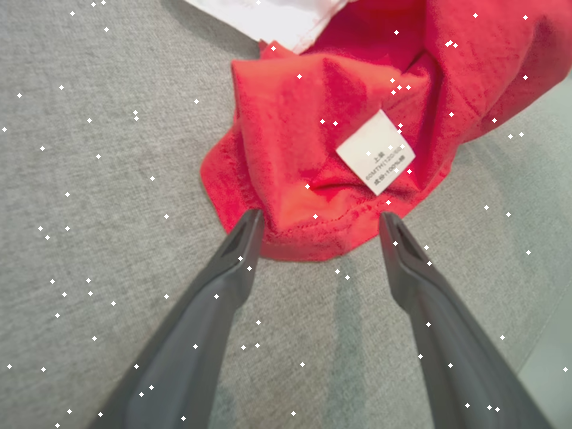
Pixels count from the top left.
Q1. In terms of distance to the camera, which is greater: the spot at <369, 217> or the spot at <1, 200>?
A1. The spot at <369, 217> is further.

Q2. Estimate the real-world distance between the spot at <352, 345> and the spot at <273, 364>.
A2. Roughly 0.036 m in a straight line.

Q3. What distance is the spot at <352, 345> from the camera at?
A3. I'd say 0.123 m.

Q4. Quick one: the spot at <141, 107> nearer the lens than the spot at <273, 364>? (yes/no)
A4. No.

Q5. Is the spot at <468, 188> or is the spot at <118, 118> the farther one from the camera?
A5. the spot at <468, 188>

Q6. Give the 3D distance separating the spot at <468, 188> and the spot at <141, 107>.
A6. Somewhere around 0.203 m.

